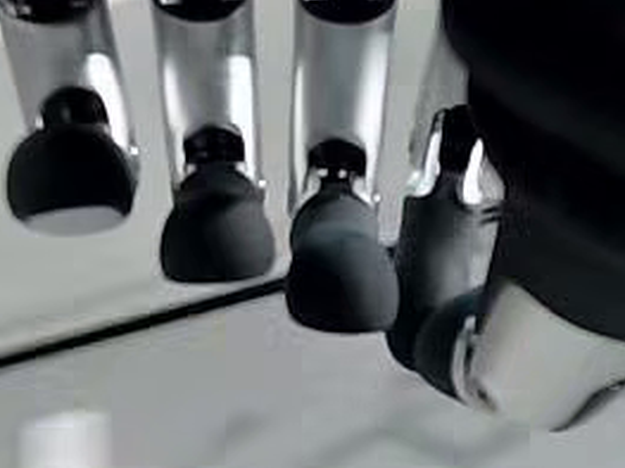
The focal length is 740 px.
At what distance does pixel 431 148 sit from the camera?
182 mm

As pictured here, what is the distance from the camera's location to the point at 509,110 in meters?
0.074

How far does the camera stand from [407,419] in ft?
2.874

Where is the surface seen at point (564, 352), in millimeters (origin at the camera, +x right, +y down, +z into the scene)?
(42, 20, 121)

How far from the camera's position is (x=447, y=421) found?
0.859m

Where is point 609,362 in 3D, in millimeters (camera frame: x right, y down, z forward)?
(48, 21, 119)

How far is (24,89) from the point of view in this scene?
14.7 centimetres

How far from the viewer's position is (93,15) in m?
0.136

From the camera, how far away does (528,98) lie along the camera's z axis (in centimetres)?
6.9

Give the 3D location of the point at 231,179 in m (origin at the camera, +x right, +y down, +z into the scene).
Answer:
(-0.019, -0.012, 0.176)

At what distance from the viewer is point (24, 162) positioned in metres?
0.151

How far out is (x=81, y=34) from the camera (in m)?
0.138
